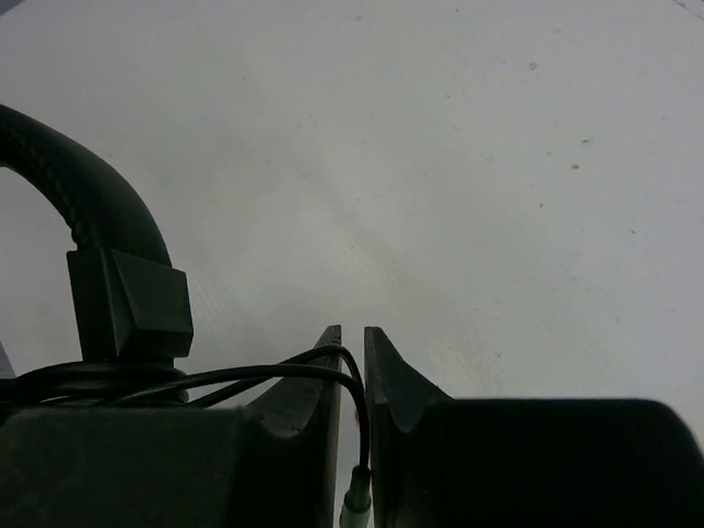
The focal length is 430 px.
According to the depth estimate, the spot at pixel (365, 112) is 40.2 centimetres from the camera.
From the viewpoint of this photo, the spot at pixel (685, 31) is 38.6 centimetres away.
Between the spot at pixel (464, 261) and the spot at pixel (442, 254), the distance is 1.8 centimetres.
